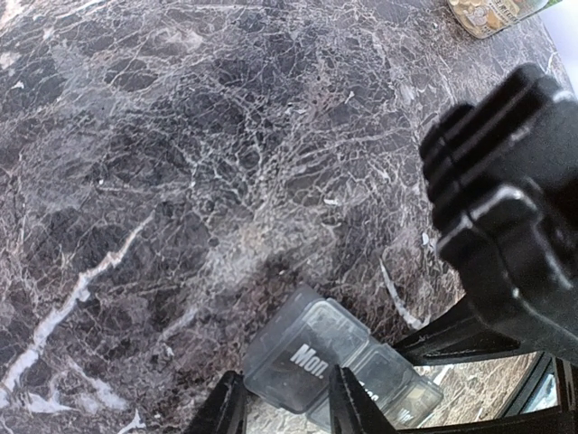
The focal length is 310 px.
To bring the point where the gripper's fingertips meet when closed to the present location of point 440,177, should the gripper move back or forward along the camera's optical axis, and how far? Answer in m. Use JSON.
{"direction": "back", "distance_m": 0.055}

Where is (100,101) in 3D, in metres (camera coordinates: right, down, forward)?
(-0.066, -0.043, 0.095)

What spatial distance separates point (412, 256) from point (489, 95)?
11.7 centimetres

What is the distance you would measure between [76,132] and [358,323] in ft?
0.390

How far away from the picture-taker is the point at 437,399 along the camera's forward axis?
0.106 meters

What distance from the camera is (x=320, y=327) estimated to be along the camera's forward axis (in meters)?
0.092

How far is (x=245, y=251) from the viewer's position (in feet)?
0.363

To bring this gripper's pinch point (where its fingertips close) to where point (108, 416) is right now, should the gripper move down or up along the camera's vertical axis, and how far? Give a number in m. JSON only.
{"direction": "down", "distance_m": 0.020}

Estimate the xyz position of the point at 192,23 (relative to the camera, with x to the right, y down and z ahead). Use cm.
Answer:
(-3.7, -8.1, 10.8)

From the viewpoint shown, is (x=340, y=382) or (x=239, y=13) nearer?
(x=340, y=382)

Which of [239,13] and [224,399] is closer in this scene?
[224,399]

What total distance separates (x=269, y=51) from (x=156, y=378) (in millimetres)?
137

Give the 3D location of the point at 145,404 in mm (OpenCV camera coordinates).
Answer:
(-50, 69, 93)

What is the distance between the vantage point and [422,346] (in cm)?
11.4

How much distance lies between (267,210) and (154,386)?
0.258ft

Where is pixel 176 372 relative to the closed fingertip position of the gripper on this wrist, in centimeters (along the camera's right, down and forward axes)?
(-4.0, 0.2, 0.6)

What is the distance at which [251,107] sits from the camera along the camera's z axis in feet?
0.377

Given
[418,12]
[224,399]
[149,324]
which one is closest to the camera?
[224,399]

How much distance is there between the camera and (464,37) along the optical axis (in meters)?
0.176

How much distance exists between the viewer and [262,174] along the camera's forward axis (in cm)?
11.5

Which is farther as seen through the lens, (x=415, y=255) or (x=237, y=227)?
(x=415, y=255)

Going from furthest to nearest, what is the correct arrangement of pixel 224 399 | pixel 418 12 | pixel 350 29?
pixel 418 12 > pixel 350 29 > pixel 224 399

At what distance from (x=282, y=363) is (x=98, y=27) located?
142mm

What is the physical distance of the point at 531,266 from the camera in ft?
0.067

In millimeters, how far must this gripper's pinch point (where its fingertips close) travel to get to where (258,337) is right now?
19

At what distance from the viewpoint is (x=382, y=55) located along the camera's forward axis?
142 mm

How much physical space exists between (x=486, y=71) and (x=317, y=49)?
15.3 centimetres
